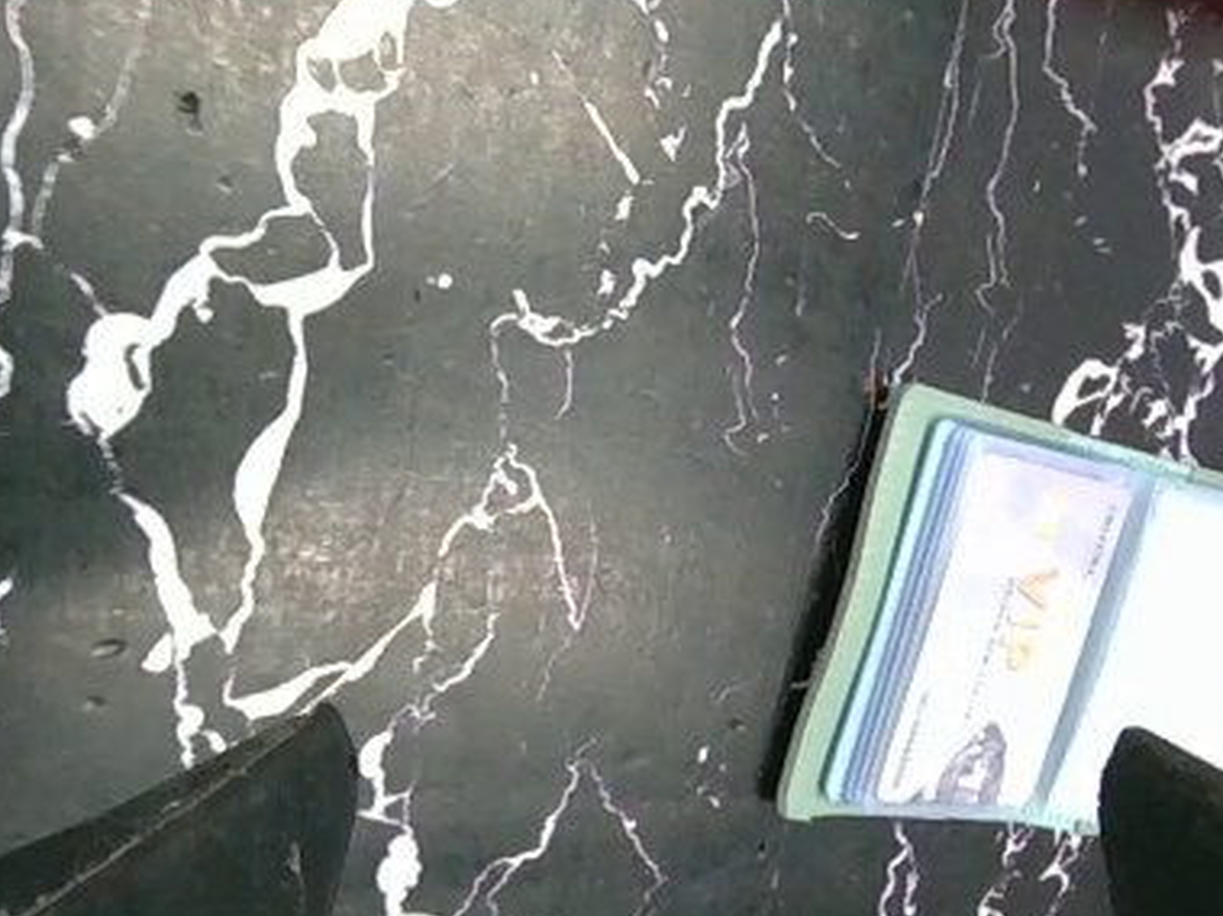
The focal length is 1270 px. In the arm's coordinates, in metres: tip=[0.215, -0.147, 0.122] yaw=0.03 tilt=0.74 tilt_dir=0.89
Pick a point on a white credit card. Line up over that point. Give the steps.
White credit card: pixel (1040, 517)
Spot straight below the gripper: (431, 519)
Offset right in the image ≈ 0.141 m
Offset up in the image ≈ -0.016 m
Image right, in the arm's axes = (cos(yaw), sin(yaw)) = (cos(0.03), sin(0.03)) = (1.000, 0.030)
Image up, in the arm's axes = (-sin(yaw), cos(yaw)) = (-0.030, 1.000)
Move = offset right · image right + offset up · image up = 0.141 · (1.000, 0.030) + (-0.016) · (-0.030, 1.000) = (0.141, -0.012) m
Goal = tip + move = (0.215, -0.147) + (0.141, -0.012) = (0.356, -0.159) m
Length of the move = √(0.141² + (-0.012)²) = 0.142 m
Lined up before the move (within 0.02 m)? 0.142 ≥ 0.02, so no
